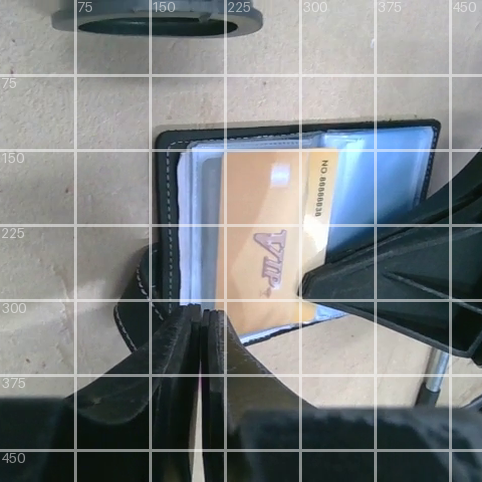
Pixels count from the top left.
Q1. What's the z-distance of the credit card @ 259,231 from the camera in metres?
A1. 0.183m

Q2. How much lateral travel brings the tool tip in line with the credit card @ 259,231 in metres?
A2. Right by 0.023m

